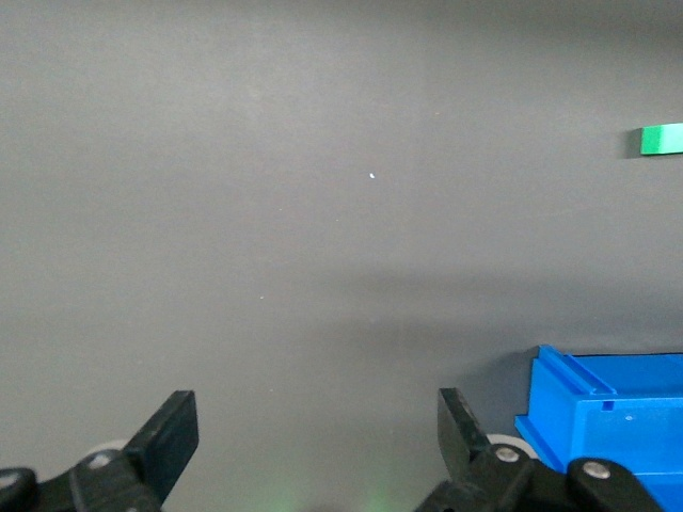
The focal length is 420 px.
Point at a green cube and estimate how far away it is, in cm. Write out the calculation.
Position in the image: (663, 139)
Opposite edges: (661, 125), (661, 154)
Span in pixels = 154 − 125 = 29 px
True span ≈ 3.6 cm
Distance = focal length × true span ÷ span in pixels = 420 × 3.6 ÷ 29 = 52.1 cm
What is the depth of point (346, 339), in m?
0.591
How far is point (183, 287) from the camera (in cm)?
57.4
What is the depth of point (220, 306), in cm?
58.0
